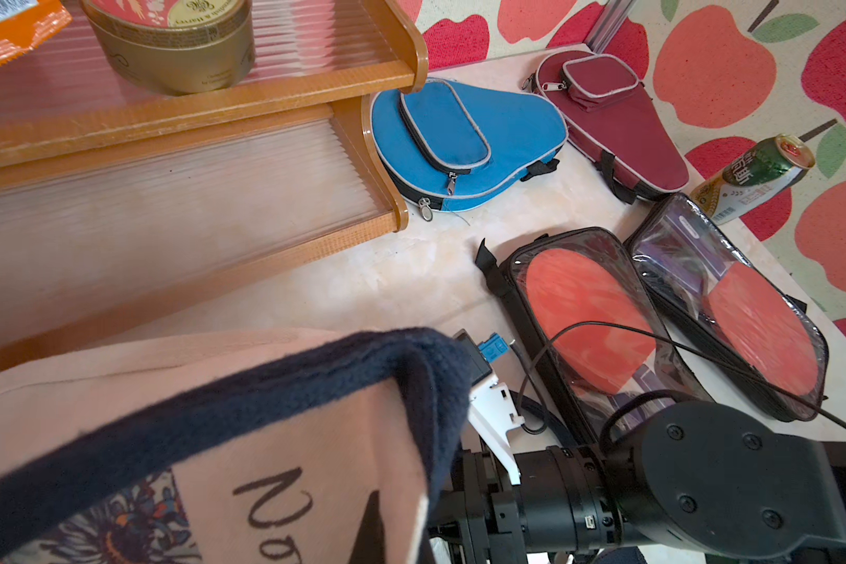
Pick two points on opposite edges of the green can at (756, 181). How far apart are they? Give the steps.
Real size ≈ 6.5 cm
Opposite edges: (738, 157), (769, 199)
Apparent size = sqrt((769 - 738)^2 + (199 - 157)^2) = 52 px
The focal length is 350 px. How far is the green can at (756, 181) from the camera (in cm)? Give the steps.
Depth = focal length * real size / apparent size = 350 * 6.5 / 52 = 43.8 cm
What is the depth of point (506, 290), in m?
0.383
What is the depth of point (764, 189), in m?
0.447
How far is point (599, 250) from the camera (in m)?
0.411
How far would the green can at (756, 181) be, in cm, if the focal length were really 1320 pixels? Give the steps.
Depth = focal length * real size / apparent size = 1320 * 6.5 / 52 = 165.0 cm
